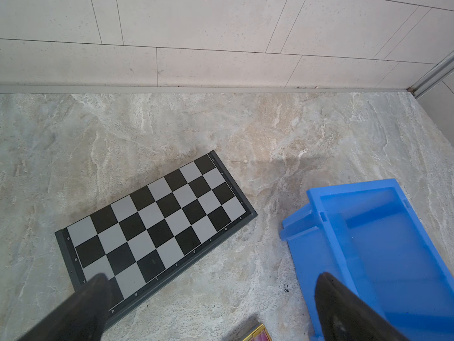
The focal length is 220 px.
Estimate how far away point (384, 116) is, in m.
0.56
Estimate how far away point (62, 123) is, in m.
0.37
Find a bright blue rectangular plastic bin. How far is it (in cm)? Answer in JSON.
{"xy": [358, 235], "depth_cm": 37.0}
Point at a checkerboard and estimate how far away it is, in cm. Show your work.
Location: (137, 241)
Endpoints: (128, 195), (180, 272)
Size in the image = sqrt((180 - 128)**2 + (272 - 195)**2) = 93 px
Real size ~ 12.0 cm
Depth = focal length * real size / size in the image = 220 * 12.0 / 93 = 28.4 cm
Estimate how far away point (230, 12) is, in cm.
37.9
